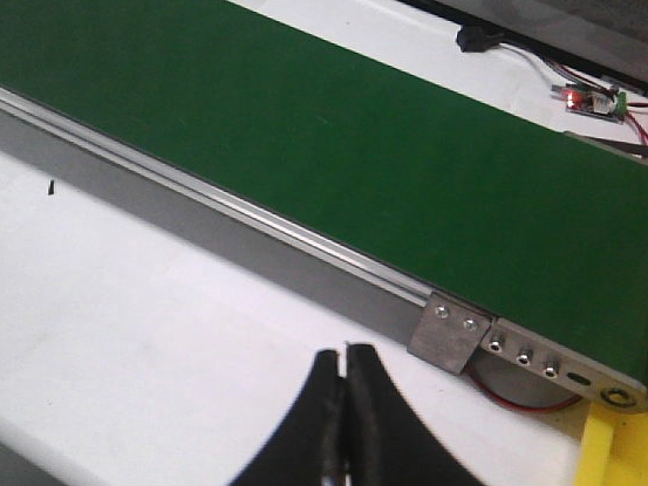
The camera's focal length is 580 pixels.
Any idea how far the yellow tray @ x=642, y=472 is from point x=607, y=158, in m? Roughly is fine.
Close to 0.18m.
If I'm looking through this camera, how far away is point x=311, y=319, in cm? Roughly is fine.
Roughly 35cm.
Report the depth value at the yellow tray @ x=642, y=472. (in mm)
That's 315mm.
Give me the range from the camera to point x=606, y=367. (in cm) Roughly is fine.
27cm or so.
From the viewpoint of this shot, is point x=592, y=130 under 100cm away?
yes
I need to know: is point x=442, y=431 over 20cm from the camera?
yes
